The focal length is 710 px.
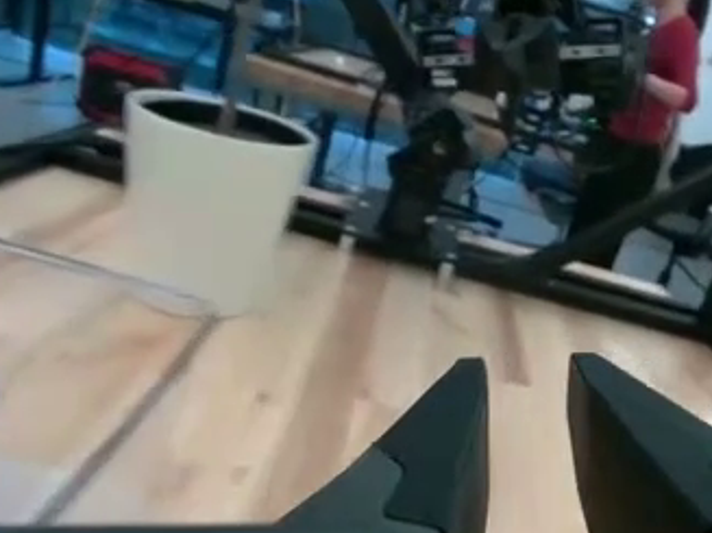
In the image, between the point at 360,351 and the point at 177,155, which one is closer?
the point at 177,155

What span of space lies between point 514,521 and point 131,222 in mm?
327

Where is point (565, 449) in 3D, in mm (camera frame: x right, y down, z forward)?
(146, 127, 475)

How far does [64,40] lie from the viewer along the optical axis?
447.0 centimetres

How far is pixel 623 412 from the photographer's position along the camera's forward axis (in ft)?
0.260

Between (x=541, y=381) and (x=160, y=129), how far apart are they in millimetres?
344

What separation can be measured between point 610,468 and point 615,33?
22.68 inches

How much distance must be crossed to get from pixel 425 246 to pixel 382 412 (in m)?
0.310

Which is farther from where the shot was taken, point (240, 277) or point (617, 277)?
point (617, 277)

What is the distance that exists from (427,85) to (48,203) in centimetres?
35.6

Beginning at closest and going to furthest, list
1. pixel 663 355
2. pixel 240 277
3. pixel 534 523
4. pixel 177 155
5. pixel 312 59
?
1. pixel 534 523
2. pixel 177 155
3. pixel 240 277
4. pixel 663 355
5. pixel 312 59

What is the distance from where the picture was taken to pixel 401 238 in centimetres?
76.3

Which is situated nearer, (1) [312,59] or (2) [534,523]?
(2) [534,523]

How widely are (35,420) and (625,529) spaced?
37.0 centimetres

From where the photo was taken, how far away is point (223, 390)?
0.451m

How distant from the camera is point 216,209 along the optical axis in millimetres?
492

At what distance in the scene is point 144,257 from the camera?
0.522 metres

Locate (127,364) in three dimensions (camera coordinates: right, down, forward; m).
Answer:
(-0.138, 0.060, 0.457)

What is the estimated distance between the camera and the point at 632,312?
76.6cm

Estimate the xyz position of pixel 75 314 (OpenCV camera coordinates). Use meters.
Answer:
(-0.183, 0.032, 0.498)

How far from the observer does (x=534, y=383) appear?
56.0 cm

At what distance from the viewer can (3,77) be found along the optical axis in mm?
4363

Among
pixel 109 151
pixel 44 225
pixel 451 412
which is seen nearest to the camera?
pixel 451 412
